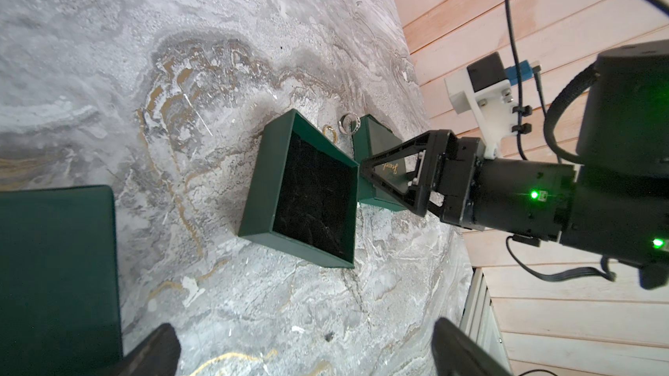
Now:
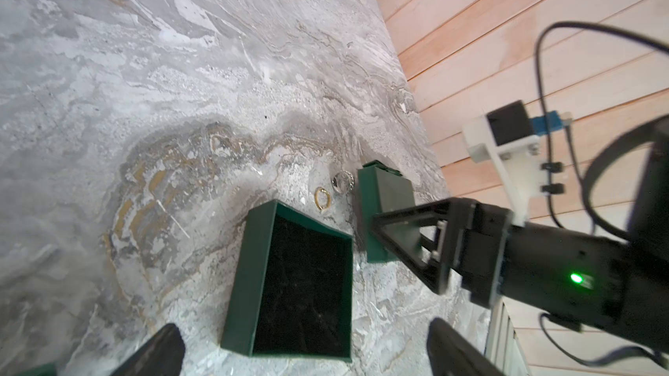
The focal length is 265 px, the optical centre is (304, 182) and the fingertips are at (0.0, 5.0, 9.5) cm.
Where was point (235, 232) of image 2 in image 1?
[252, 142]
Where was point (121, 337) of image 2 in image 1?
[153, 204]
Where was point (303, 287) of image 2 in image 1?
[312, 200]
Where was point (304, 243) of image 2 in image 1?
[314, 163]
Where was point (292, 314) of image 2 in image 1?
[302, 220]
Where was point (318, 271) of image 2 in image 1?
[326, 190]
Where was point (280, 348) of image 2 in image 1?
[294, 237]
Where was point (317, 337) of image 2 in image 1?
[323, 243]
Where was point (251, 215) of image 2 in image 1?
[267, 129]
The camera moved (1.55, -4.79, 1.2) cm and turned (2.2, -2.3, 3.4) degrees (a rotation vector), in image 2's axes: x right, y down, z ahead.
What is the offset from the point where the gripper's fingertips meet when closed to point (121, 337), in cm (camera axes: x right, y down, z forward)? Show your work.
Match in image 1: (153, 204)
Lens distortion: small
Without the rotation = (153, 204) rotated by (-2.2, 2.3, -3.4) degrees = (168, 222)
Disparity in y = 222 - 337 = -115 px
Pixels from centre = 222 - 182 = 40 px
Depth = (focal length × move down - pixels from centre × move ahead) / disparity = (265 × (-4.79) - 40 × 1.2) / (-115) = (-1269.35 - 48) / (-115) = -1317.35 / (-115) = 11.5 cm
Right of the camera ≈ -7.9 cm
Down from the camera ≈ 6.3 cm
Offset = (right, down, depth) - fingertips = (-7.9, 6.3, 11.5) - (0.0, 5.0, 9.5) = (-7.9, 1.3, 2.0) cm
Would closing now pinch that exact spot? no
